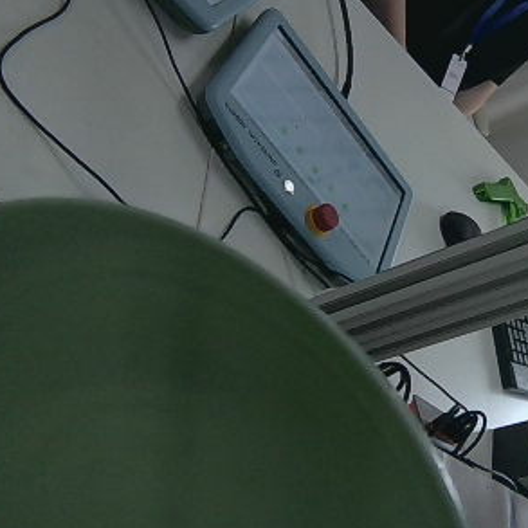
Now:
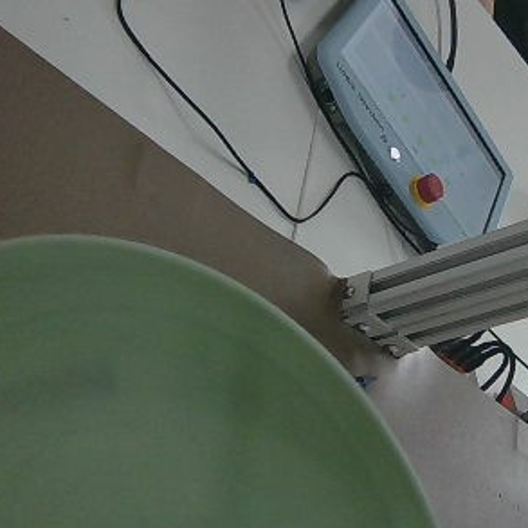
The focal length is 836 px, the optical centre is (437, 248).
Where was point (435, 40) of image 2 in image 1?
[330, 67]
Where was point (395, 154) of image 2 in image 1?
[289, 186]
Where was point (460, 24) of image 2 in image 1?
[356, 47]
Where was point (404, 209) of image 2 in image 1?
[301, 239]
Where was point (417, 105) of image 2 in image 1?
[311, 135]
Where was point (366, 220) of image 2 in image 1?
[264, 253]
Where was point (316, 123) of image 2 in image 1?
[208, 163]
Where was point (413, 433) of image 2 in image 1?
hidden
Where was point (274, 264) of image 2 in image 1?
hidden
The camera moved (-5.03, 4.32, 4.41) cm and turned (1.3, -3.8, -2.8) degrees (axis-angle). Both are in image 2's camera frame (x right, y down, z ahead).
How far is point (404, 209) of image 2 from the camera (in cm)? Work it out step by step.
In image 1: (301, 239)
Lens distortion: small
With the camera's turn undone = (301, 239) rotated by (-1.3, 3.8, 2.8) degrees = (358, 253)
Disparity in x = 358 - 404 = -46 px
Pixels from centre = 358 - 437 = -79 px
Depth = (focal length * move right - pixels from centre * move ahead) / disparity = (836 * (-5.03) - (-79) * 4.41) / (-46) = (-4205.08 - (-348.39)) / (-46) = -3856.69 / (-46) = 83.8 cm
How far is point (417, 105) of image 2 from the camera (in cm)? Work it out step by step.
In image 1: (311, 135)
Lens distortion: small
With the camera's turn undone = (311, 135) rotated by (-1.3, 3.8, 2.8) degrees = (373, 150)
Disparity in y = 150 - 105 = 45 px
Pixels from centre = 150 - 248 = -98 px
Depth = (focal length * move down - pixels from centre * move ahead) / disparity = (836 * 4.32 - (-98) * 4.41) / 45 = (3611.52 - (-432.18)) / 45 = 4043.7 / 45 = 89.9 cm
